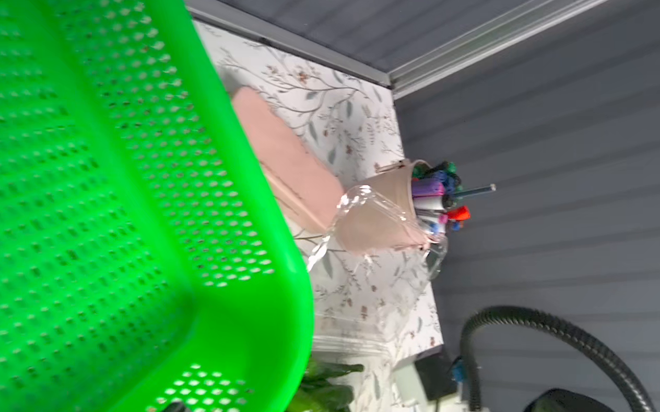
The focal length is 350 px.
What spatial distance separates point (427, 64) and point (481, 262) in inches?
14.03

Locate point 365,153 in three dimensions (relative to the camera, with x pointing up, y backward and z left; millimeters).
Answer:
(74, -536, -57)

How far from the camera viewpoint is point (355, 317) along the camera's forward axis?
0.445 metres

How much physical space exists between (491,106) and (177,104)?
53.6cm

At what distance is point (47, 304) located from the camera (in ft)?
0.735

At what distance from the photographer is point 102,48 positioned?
238 millimetres

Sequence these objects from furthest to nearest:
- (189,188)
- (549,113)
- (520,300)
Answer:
(520,300), (549,113), (189,188)

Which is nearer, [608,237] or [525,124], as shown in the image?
[608,237]

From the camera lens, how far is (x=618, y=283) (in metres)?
0.494

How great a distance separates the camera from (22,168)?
22.9cm

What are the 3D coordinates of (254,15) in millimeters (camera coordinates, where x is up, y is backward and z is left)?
(211, -434, 87)

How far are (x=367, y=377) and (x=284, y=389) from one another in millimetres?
244

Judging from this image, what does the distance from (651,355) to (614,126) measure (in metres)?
0.322

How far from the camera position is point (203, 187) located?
246 millimetres

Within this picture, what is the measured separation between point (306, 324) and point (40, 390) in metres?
0.157

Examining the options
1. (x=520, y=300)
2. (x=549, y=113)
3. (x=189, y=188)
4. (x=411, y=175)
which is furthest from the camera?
(x=520, y=300)

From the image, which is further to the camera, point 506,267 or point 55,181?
point 506,267

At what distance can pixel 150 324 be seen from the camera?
0.866ft

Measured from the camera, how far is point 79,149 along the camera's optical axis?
0.252 meters

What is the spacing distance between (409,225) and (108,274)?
27.2 centimetres

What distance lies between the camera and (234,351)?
25.4cm

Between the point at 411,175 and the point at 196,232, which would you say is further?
the point at 411,175

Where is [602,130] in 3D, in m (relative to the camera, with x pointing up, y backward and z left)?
(0.105, -0.496, -0.408)
